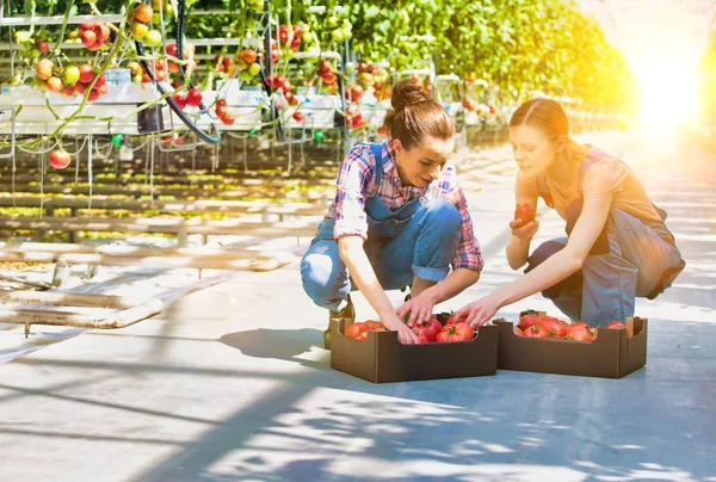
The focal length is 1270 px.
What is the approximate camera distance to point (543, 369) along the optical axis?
429 cm

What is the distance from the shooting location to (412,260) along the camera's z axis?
4.56m

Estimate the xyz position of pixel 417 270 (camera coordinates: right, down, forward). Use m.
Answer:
(0.21, 0.10, 4.46)

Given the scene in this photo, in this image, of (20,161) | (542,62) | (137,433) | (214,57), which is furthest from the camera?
(542,62)

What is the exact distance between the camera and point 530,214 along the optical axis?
4602mm

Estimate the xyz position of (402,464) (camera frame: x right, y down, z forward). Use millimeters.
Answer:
(111, 555, 3146)

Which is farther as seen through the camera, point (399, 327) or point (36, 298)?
point (36, 298)

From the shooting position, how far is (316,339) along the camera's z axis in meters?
4.91

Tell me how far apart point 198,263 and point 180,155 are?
396 inches

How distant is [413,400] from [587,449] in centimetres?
69

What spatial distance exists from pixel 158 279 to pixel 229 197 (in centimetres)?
425

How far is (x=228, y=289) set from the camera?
20.3 ft

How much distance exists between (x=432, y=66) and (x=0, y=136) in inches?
240

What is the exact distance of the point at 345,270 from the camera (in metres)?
4.43

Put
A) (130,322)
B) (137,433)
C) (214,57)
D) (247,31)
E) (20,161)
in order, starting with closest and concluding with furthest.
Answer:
1. (137,433)
2. (130,322)
3. (247,31)
4. (214,57)
5. (20,161)

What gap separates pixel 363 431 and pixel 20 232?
687 centimetres

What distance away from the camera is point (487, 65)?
17094 millimetres

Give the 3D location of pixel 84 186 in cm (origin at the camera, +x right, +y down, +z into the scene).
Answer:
(-234, -46, 1082)

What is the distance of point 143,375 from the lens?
13.7 feet

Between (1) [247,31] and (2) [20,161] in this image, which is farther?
(2) [20,161]

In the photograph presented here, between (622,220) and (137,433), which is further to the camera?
(622,220)

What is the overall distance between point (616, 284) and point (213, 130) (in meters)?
4.74

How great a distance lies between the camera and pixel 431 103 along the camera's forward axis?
4.24m
